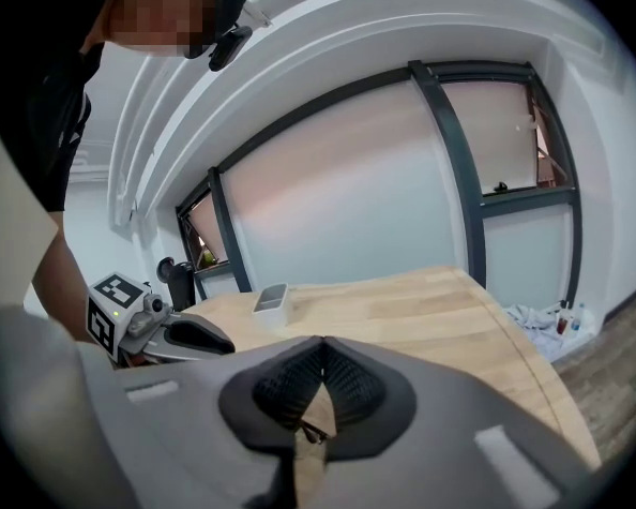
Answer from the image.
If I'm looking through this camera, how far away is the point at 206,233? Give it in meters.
It's 1.625m away.

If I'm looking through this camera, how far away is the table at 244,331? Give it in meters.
It's 0.434m away.

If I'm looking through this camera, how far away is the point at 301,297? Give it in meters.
It's 0.605m away.

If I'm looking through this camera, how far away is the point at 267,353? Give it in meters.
It's 0.079m away.

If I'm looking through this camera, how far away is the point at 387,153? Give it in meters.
It's 0.781m away.

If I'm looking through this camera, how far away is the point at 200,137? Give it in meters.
It's 0.852m away.

